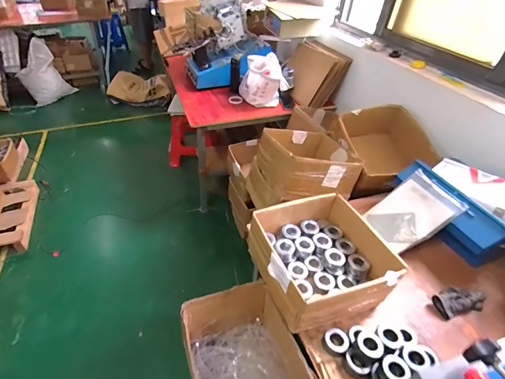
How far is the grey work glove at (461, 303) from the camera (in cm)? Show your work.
Edge pixels: (435, 308), (484, 294)
Physical size: about 15.0 cm
Apparent size = sqrt((484 - 435)^2 + (308 - 294)^2) = 51 px
Focal length: about 300 px
Depth = focal length * physical size / apparent size = 300 * 15.0 / 51 = 88.2 cm
